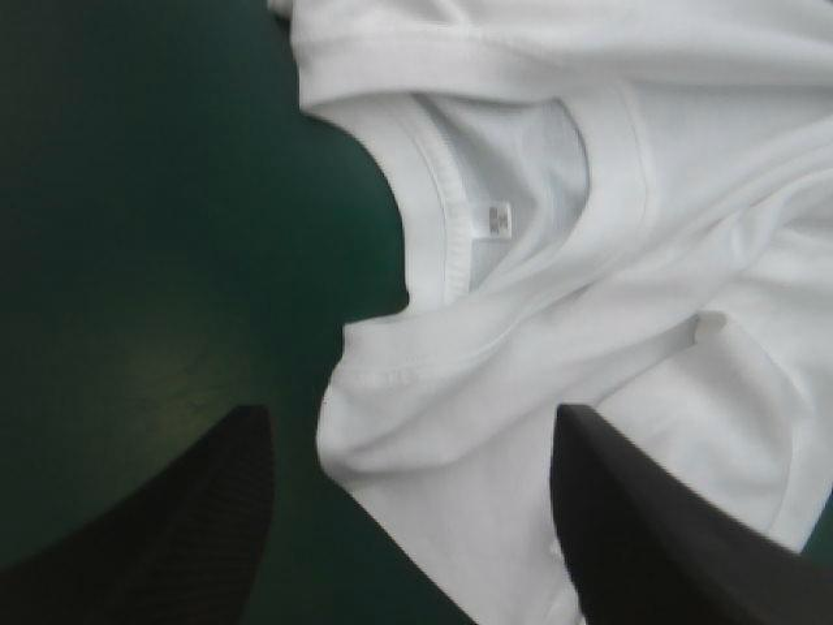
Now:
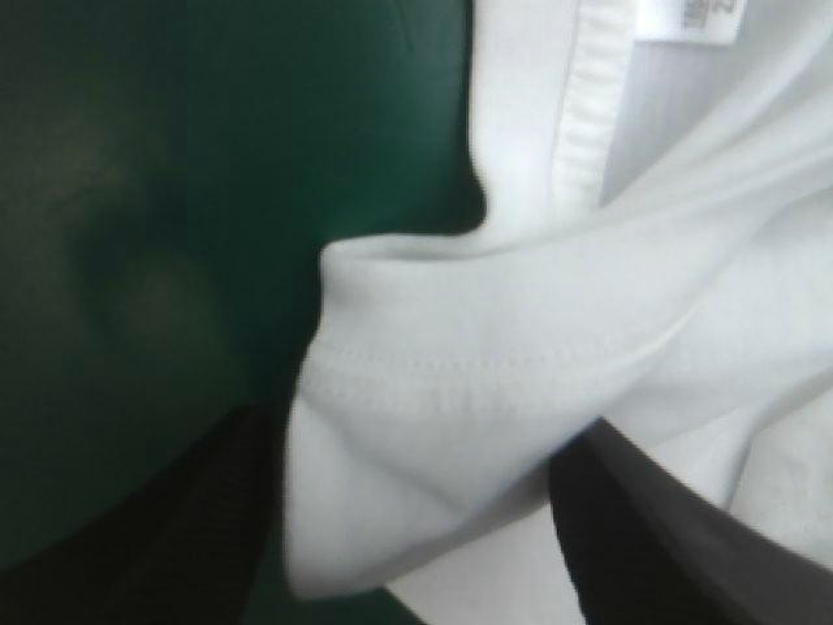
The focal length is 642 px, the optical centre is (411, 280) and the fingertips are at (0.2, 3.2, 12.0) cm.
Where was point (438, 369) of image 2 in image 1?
[388, 364]
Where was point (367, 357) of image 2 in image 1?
[360, 363]
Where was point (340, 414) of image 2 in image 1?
[347, 387]
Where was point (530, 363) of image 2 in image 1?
[424, 357]
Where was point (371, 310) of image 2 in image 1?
[363, 346]
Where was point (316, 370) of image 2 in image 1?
[338, 372]
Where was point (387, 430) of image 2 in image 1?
[366, 391]
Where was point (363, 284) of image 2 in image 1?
[357, 335]
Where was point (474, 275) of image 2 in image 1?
[405, 326]
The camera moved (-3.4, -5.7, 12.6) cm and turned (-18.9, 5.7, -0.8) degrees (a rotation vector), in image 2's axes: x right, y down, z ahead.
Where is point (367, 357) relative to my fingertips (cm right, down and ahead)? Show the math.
Match in image 1: (360, 363)
Lens distortion: small
Corrected for the turn = (360, 363) rotated by (18.9, -5.7, 0.8) degrees = (294, 147)
Disparity in y = 147 − 357 = -210 px
Pixels from centre = 147 − 280 = -133 px
Depth = (focal length × move down − pixels from centre × move ahead) ÷ disparity = (642 × (-5.7) − (-133) × 12.6) ÷ (-210) = (-3659.4 − (-1675.8)) ÷ (-210) = -1983.6 ÷ (-210) = 9.4 cm
Right of the camera = (x − centre x) × depth ÷ focal length = (367 − 411) × 9.4 ÷ 642 = -0.6 cm
Down from the camera = (y − centre y) × depth ÷ focal length = (357 − 280) × 9.4 ÷ 642 = 1.1 cm
Offset = (right, down, depth) − fingertips = (-0.6, 1.1, 9.4) − (0.2, 3.2, 12.0) = (-0.8, -2.1, -2.6) cm
Is that point where the fingertips would close? no
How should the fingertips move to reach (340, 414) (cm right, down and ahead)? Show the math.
Match in image 1: (347, 387)
Lens distortion: small
Corrected for the turn = (347, 387) rotated by (18.9, -5.7, 0.8) degrees = (281, 172)
Disparity in y = 172 − 414 = -242 px
Pixels from centre = 172 − 280 = -108 px
Depth = (focal length × move down − pixels from centre × move ahead) ÷ disparity = (642 × (-5.7) − (-108) × 12.6) ÷ (-242) = (-3659.4 − (-1360.8)) ÷ (-242) = -2298.6 ÷ (-242) = 9.5 cm
Right of the camera = (x − centre x) × depth ÷ focal length = (340 − 411) × 9.5 ÷ 642 = -1.1 cm
Down from the camera = (y − centre y) × depth ÷ focal length = (414 − 280) × 9.5 ÷ 642 = 2.0 cm
Offset = (right, down, depth) − fingertips = (-1.1, 2.0, 9.5) − (0.2, 3.2, 12.0) = (-1.3, -1.2, -2.5) cm
Is that point where the fingertips would close? no
